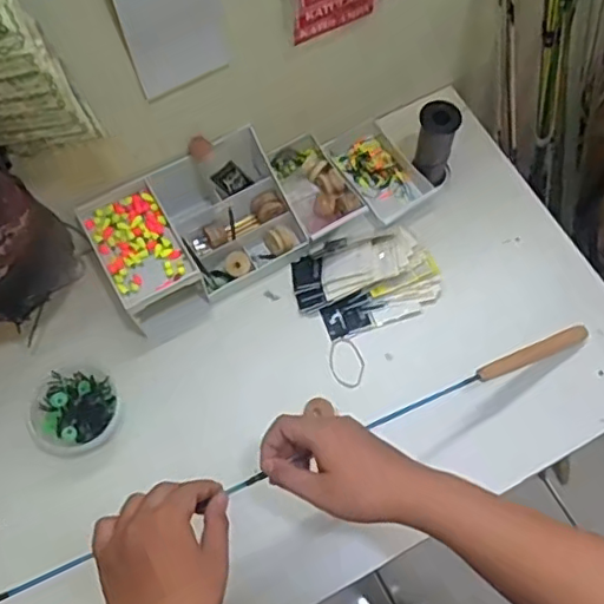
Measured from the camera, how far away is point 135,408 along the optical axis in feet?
2.483

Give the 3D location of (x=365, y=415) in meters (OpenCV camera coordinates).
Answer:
(0.073, 0.132, 0.796)

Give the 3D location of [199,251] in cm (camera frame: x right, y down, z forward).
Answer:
(-12.8, -6.3, 86.2)

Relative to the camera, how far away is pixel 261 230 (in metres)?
0.853

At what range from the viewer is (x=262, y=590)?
29.13 inches

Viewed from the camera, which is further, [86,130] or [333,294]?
[333,294]

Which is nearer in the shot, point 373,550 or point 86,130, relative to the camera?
point 86,130

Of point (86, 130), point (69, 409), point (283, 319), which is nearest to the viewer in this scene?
point (86, 130)

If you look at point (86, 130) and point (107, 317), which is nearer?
point (86, 130)

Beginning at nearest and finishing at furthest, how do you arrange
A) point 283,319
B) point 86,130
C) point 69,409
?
point 86,130, point 69,409, point 283,319

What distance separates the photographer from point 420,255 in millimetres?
825

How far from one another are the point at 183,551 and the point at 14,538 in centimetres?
33.4

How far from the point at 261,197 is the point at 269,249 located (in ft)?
0.218

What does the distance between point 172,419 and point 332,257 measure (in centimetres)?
26.4

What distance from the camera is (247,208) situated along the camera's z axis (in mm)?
877

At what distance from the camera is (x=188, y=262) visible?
30.43 inches

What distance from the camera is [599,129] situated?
3.616 ft

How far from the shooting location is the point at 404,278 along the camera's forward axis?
0.816 metres

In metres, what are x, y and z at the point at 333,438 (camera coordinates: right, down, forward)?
(0.026, 0.112, 0.563)

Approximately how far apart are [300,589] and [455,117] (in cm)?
55.8

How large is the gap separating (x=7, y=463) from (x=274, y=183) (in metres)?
0.444

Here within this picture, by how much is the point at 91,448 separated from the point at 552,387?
527 millimetres

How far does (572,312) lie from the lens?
2.694 feet
